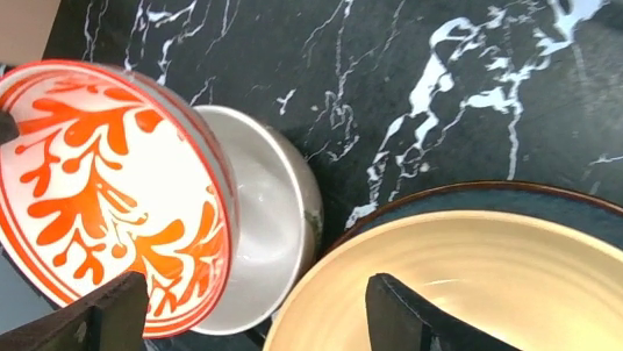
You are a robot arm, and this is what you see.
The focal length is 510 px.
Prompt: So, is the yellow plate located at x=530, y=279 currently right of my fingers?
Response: Yes.

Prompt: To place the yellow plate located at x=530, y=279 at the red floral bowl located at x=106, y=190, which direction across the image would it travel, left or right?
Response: Left.

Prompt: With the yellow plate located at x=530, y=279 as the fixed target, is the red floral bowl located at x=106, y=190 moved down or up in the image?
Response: Down.

